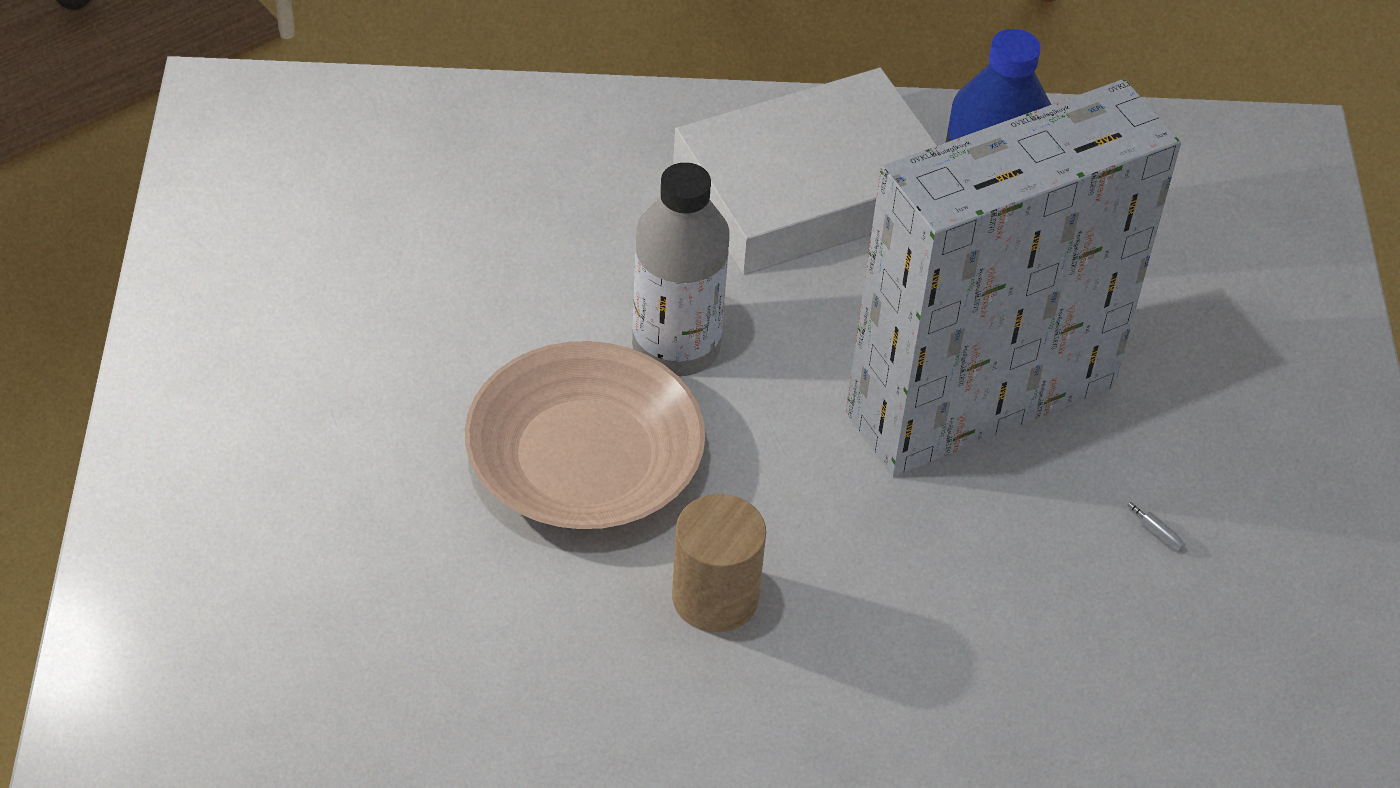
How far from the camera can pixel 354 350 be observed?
1.58 m

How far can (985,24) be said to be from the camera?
9.383ft

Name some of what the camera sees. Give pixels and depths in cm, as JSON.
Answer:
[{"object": "plate", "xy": [584, 435], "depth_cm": 154.5}, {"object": "bottle", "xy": [681, 273], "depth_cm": 150.9}]

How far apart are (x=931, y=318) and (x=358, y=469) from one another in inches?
14.42

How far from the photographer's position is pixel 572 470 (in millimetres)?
1527

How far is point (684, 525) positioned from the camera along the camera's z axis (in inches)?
56.14

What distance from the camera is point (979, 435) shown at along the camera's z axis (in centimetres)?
155.4

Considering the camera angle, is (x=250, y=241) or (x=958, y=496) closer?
(x=958, y=496)

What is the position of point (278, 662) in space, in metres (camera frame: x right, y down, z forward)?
(-0.243, 0.155, 1.434)

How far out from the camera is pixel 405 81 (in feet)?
5.72

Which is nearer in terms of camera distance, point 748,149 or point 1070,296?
point 1070,296

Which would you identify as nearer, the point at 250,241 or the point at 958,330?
the point at 958,330

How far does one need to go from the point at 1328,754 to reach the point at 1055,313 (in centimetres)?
30.2

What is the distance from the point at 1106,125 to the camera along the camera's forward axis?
4.688 ft

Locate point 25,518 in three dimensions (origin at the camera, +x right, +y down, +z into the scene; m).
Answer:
(-0.638, 0.118, 2.356)

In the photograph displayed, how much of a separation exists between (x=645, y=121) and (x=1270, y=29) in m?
1.36

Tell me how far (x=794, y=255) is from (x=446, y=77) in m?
0.29

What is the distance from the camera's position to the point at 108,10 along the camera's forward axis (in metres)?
2.80
